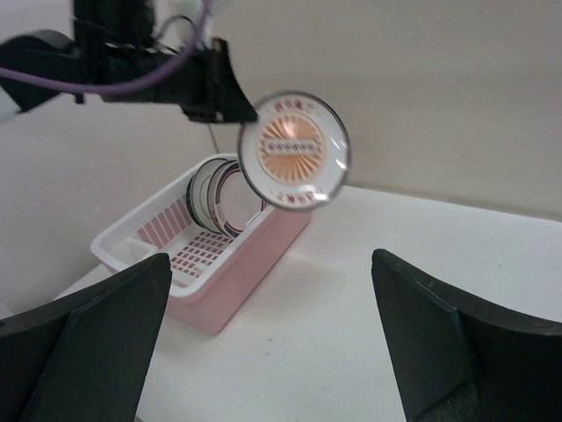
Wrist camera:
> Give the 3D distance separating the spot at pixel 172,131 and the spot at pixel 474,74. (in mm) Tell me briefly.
Looks like 793 mm.
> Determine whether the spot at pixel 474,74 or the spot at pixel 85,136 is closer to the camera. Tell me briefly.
The spot at pixel 474,74, it seems.
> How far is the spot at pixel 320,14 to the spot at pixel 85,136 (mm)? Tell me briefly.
Somewhere around 613 mm.
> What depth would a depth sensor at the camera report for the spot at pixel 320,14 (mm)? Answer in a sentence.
I'd say 726 mm.
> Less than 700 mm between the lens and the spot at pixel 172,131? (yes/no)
no
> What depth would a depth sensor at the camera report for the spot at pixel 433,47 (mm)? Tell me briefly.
645 mm or so.
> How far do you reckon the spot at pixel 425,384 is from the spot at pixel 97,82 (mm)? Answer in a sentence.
It's about 367 mm.
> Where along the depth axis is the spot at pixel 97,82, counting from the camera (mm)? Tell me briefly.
332 mm, roughly.
